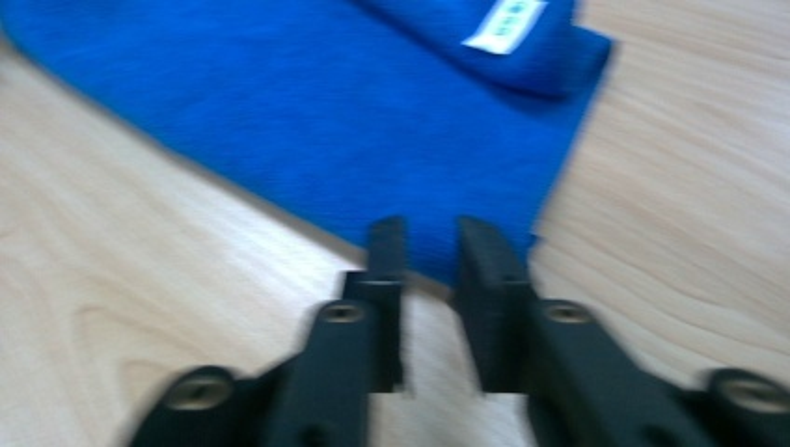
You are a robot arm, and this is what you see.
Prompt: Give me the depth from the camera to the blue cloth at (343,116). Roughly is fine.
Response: Approximately 18 centimeters.

